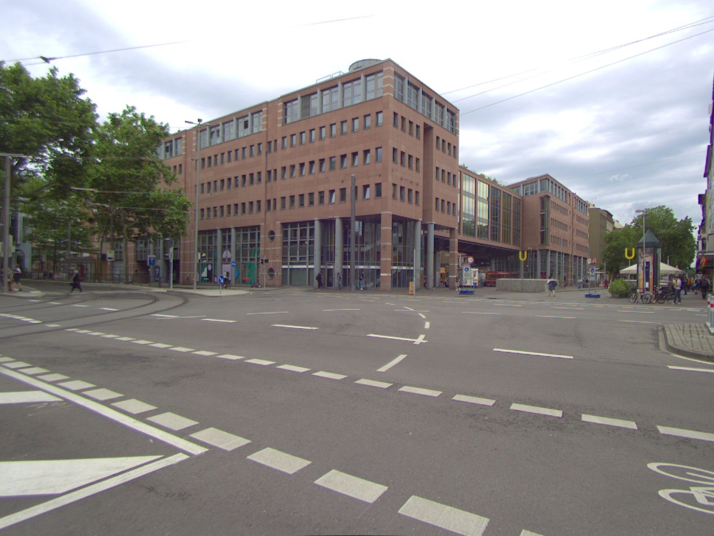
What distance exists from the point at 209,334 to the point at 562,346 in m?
7.56

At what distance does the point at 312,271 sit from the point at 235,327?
3422 centimetres

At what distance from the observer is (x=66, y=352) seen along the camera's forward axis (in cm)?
724

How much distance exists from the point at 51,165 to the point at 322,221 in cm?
2331

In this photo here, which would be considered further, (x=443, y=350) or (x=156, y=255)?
(x=156, y=255)

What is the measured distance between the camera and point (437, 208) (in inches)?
1867

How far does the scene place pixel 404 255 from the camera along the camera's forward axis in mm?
44921

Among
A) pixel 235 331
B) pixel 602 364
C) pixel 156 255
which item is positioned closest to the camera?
pixel 602 364

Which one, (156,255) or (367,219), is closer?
(367,219)

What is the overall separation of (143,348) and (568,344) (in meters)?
8.71

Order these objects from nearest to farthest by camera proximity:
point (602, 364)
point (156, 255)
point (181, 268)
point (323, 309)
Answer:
1. point (602, 364)
2. point (323, 309)
3. point (181, 268)
4. point (156, 255)

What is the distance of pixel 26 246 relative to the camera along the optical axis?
214 feet

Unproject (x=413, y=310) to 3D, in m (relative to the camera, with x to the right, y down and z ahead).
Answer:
(2.10, 1.51, 16.33)

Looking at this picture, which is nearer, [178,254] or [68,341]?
[68,341]

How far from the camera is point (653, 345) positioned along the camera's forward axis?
388 inches

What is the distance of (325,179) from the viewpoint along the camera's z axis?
43955mm

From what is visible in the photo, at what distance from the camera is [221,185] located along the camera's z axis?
178 feet

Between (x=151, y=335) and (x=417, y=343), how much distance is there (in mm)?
5532

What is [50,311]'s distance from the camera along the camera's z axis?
14.2m

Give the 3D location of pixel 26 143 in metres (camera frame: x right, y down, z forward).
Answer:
(-21.25, -7.67, 28.23)

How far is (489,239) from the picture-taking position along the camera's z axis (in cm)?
7497

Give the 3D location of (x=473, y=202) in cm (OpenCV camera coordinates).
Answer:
(1839, -1001, 6960)

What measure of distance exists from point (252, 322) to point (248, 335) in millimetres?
2141
